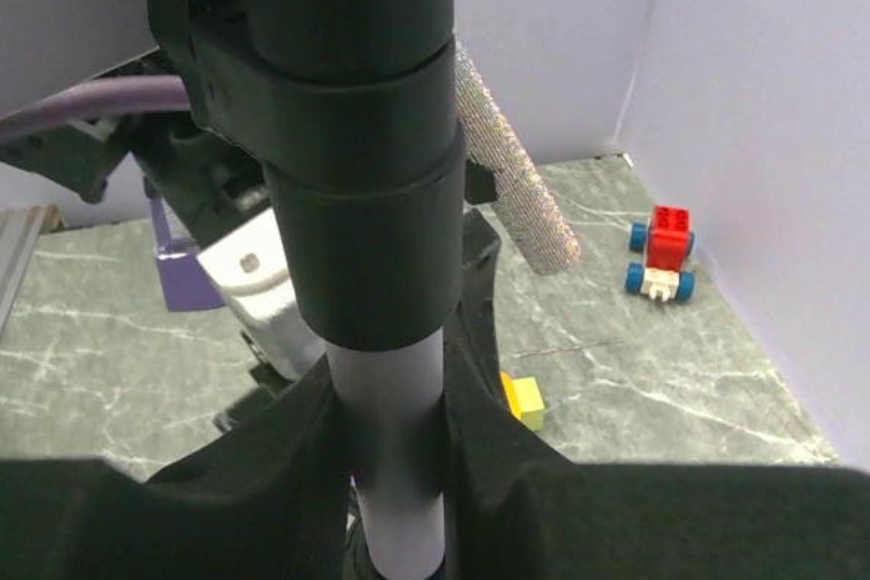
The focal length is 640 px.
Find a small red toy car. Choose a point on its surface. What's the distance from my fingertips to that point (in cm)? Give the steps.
Where the fingertips would meet: at (398, 354), depth ≈ 14.9 cm
Small red toy car: at (662, 238), depth ≈ 60.6 cm
Ahead = object depth - fingertip depth = 60.6 - 14.9 = 45.7 cm
Right of the fingertips ≈ 23.2 cm
Down from the fingertips ≈ -5.2 cm
Straight-line distance = sqrt(ahead^2 + right^2 + down^2) = sqrt(45.7^2 + 23.2^2 + (-5.2)^2) = 51.5 cm
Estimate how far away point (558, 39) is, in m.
0.736
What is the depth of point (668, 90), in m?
0.716
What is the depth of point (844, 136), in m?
0.479
